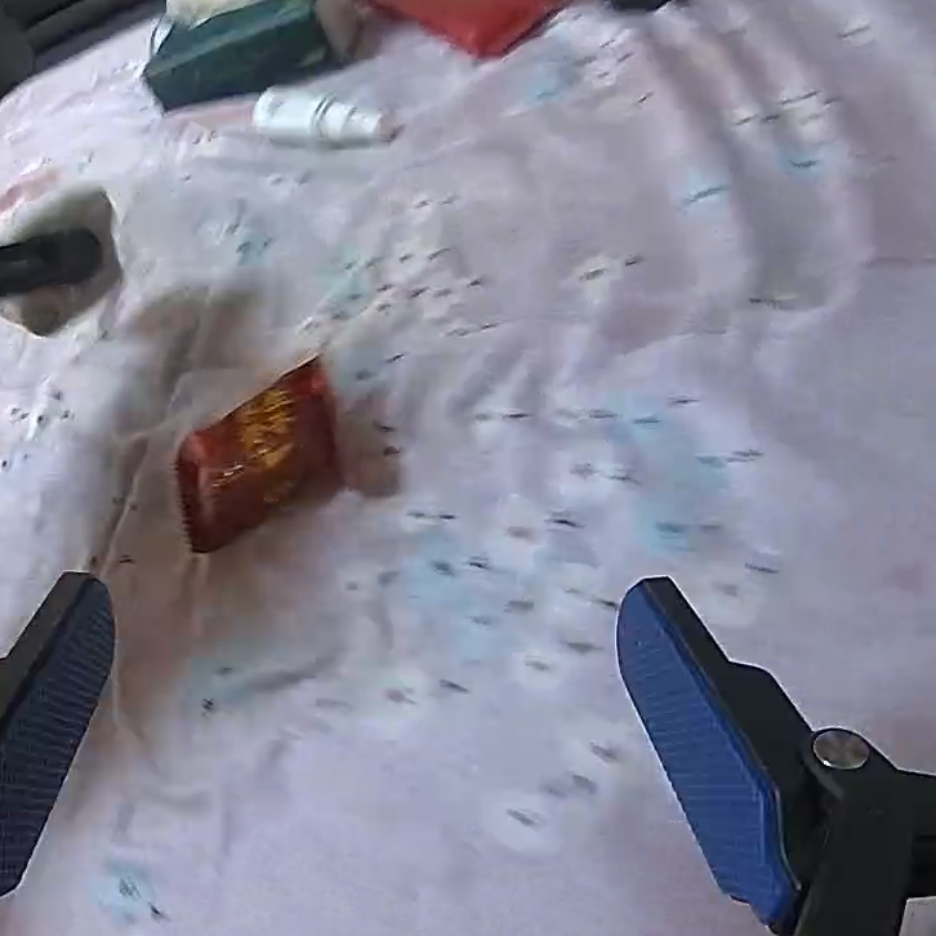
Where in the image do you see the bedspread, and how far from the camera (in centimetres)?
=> 766,321, 25 cm
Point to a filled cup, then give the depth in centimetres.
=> No filled cup in view, so I can't say.
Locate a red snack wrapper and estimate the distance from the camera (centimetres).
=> 263,457, 27 cm
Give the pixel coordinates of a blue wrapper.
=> No blue wrapper in view, so I can't say.
